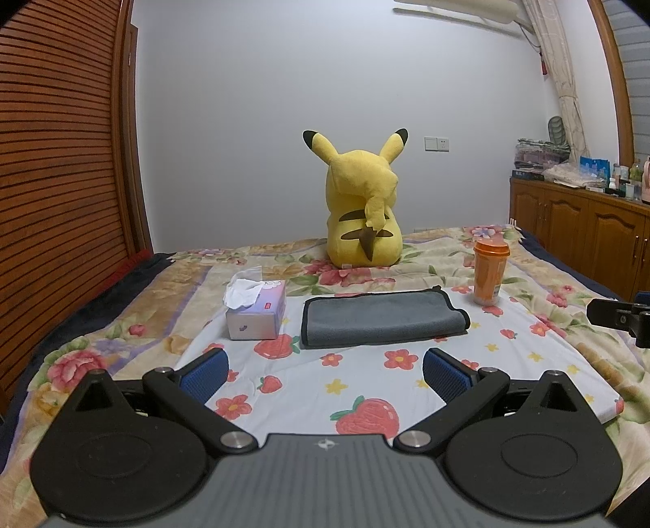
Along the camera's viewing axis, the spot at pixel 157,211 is 179.3 cm out.
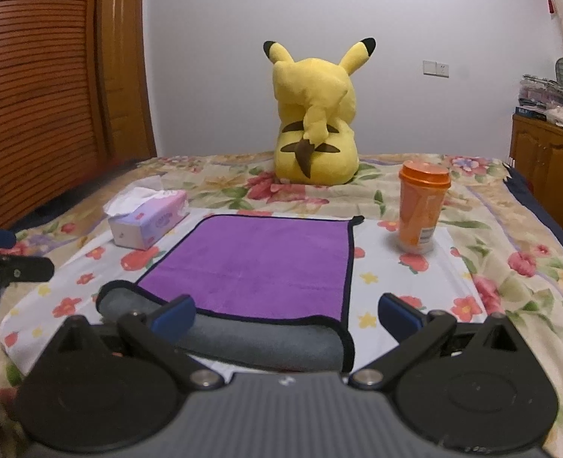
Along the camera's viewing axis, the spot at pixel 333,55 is 139.9 cm out.
